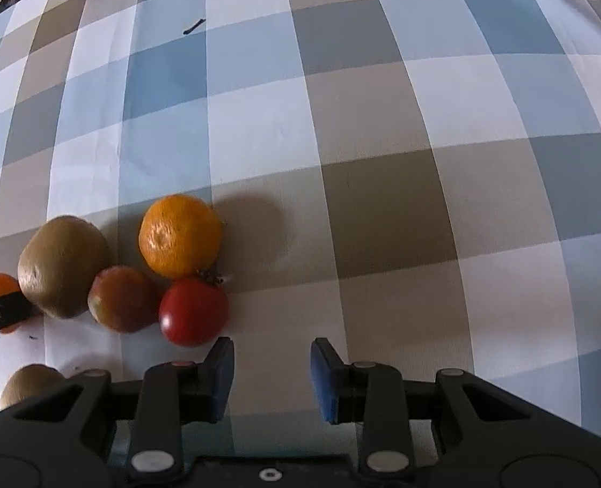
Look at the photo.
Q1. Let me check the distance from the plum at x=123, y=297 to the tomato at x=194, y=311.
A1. 0.041m.

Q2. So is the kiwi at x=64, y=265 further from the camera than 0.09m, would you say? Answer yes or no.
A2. Yes.

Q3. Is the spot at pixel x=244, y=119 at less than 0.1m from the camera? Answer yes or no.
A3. No.

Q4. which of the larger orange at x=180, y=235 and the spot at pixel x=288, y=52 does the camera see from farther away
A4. The spot at pixel x=288, y=52.

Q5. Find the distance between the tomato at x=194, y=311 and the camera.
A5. 0.184m.

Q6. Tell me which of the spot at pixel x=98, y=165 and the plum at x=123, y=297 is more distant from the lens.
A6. The spot at pixel x=98, y=165.

